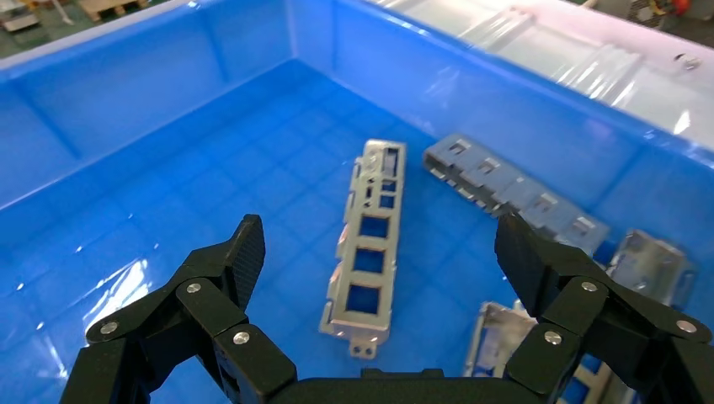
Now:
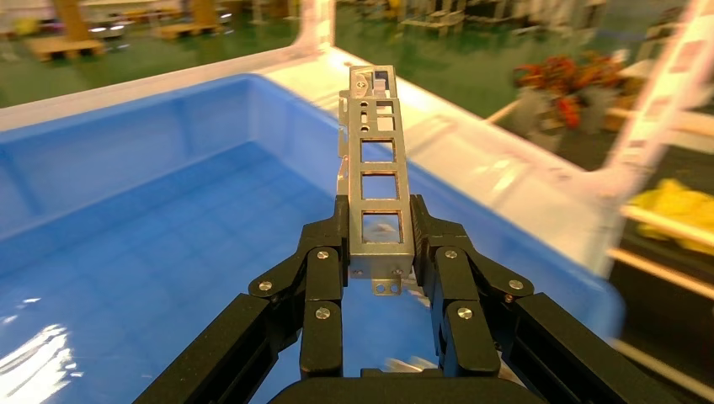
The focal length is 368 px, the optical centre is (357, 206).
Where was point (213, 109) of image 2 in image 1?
[244, 21]
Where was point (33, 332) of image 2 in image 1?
[85, 280]
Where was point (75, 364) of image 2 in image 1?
hidden
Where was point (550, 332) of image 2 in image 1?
on the gripper
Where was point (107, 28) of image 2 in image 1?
out of view
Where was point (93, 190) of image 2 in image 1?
[127, 128]
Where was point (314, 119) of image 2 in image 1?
[363, 17]
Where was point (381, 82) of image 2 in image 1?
out of view
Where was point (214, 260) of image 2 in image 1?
[263, 195]
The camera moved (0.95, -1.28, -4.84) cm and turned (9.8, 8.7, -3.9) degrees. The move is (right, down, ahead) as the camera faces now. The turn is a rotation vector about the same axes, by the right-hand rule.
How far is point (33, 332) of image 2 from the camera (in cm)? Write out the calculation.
Same point in image 1: (85, 280)
Lens distortion: small
Without the rotation = (85, 280) rotated by (-9.8, -8.7, 3.9) degrees = (-39, 340)
Parallax in x = -39 − 33 = -72 px
Pixels from centre = -39 − 357 = -396 px
Depth = (focal length × move right − pixels from centre × move ahead) / parallax = (368 × 0.95 − (-396) × (-4.84)) / (-72) = (349.6 − 1916.64) / (-72) = -1567.04 / (-72) = 21.8 cm
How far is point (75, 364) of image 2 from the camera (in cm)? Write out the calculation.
Same point in image 1: hidden, so can't triangulate
Depth ≈ 20.7 cm
